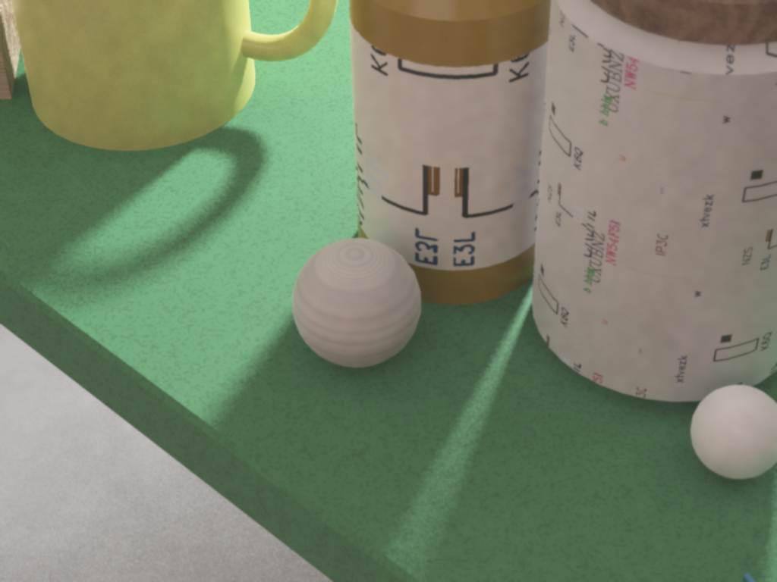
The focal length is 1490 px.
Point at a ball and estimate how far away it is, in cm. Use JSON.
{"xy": [357, 302], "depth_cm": 44.0}
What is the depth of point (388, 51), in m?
0.431
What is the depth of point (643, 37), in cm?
37.3
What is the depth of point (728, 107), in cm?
37.4
